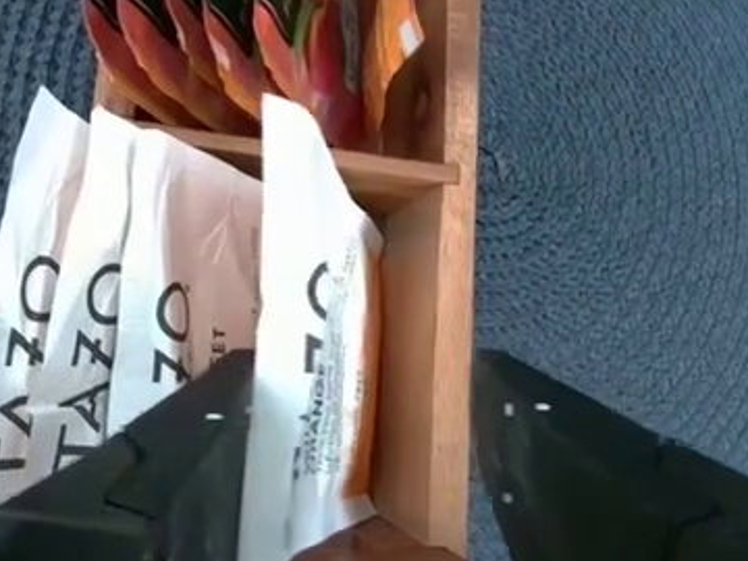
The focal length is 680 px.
Query: Sideways, where's the white-and-orange sachet at 306,383 compared to the fingertips?
Result: 0.007 m left
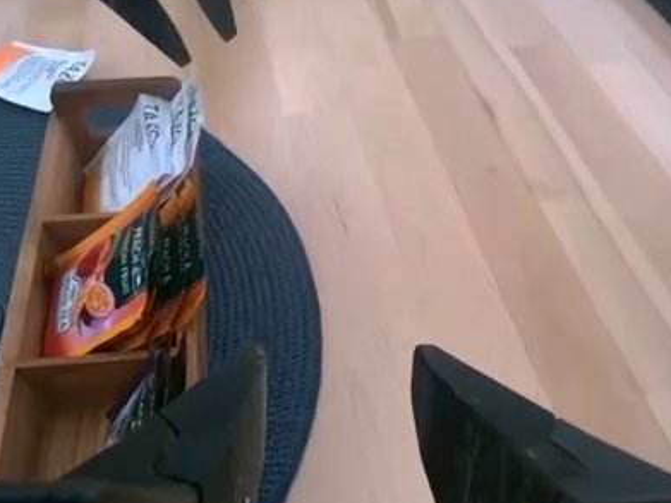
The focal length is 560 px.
Query: Sideways, where's the tray at 48,347 compared to the fingertips?
Result: 0.117 m left
